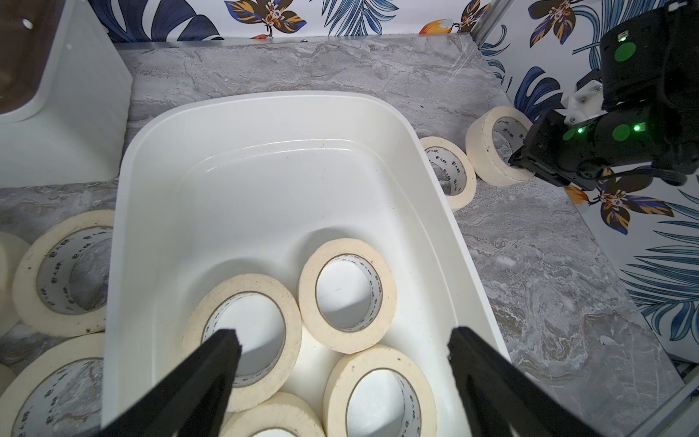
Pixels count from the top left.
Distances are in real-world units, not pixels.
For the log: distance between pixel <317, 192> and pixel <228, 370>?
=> Best guess: 278 mm.
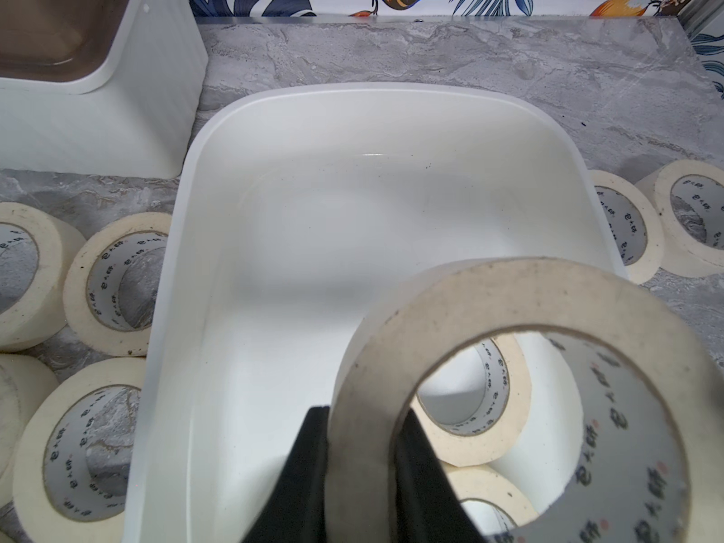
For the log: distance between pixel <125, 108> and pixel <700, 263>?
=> Best guess: 528 mm.
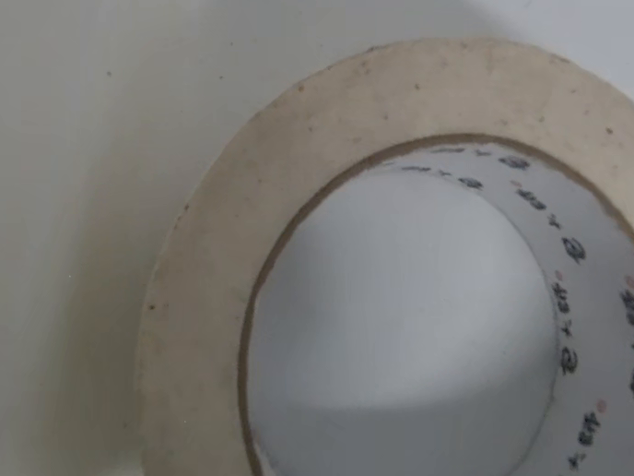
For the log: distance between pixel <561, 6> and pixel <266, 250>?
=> Best guess: 101 mm.
